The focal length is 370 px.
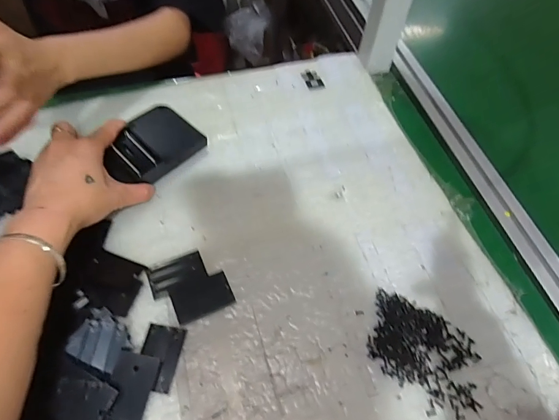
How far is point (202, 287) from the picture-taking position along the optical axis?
365mm

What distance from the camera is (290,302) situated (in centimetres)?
36.5

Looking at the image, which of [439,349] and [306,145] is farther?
[306,145]

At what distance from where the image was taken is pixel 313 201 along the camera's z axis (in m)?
0.431

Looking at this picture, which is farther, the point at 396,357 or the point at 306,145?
the point at 306,145

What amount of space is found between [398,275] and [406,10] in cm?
35.6

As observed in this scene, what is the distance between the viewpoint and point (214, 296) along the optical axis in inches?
14.20

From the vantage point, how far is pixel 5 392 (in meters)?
0.224

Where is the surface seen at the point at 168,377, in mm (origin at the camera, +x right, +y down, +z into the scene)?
(-94, 143, 319)

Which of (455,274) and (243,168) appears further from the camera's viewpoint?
(243,168)

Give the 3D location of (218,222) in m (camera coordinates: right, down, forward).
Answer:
(-0.067, 0.014, 0.408)

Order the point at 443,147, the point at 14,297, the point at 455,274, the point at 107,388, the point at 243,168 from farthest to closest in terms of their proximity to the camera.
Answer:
the point at 443,147, the point at 243,168, the point at 455,274, the point at 107,388, the point at 14,297

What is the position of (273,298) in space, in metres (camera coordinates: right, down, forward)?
(-0.006, 0.087, 0.366)

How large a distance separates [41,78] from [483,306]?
1.640 ft

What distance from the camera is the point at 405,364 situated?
1.108ft

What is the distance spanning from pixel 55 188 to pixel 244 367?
8.80 inches

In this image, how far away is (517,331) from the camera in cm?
35.9

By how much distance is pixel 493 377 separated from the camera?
33.7 cm

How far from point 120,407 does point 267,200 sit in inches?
9.46

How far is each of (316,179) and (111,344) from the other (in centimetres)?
27.4

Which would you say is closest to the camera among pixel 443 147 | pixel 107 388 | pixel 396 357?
pixel 107 388

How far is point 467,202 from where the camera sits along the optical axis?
0.448m

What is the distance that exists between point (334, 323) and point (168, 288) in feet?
0.533
